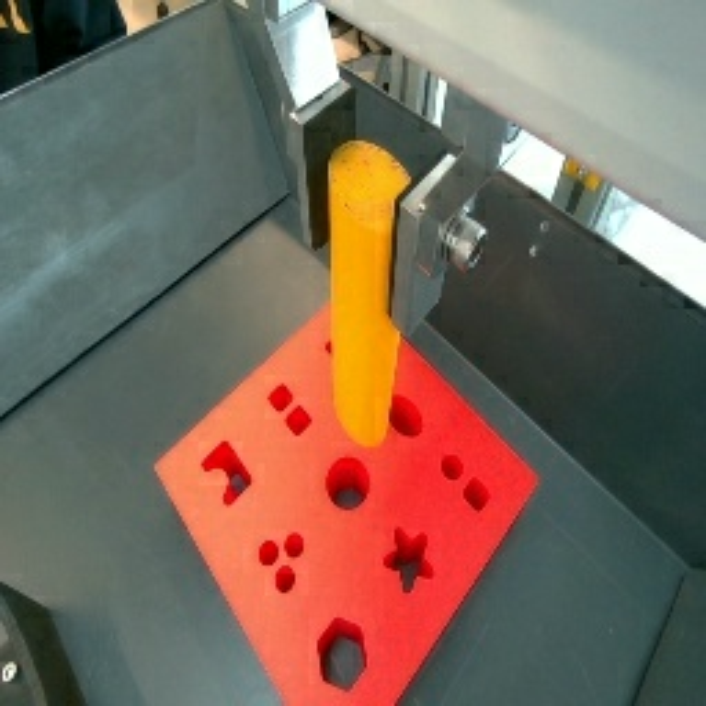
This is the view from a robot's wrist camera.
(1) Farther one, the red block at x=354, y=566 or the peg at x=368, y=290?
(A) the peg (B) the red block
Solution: (B)
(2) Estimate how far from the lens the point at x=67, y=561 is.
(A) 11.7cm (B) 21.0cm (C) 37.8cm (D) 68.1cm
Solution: (C)
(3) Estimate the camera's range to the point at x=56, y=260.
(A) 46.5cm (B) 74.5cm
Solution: (A)
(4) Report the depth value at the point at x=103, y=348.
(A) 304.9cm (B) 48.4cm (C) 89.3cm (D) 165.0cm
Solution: (B)
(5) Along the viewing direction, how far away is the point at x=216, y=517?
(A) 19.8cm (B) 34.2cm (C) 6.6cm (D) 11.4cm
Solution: (B)
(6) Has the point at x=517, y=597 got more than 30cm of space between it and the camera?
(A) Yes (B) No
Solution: (A)
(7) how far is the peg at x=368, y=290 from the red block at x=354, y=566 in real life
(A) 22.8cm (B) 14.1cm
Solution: (A)
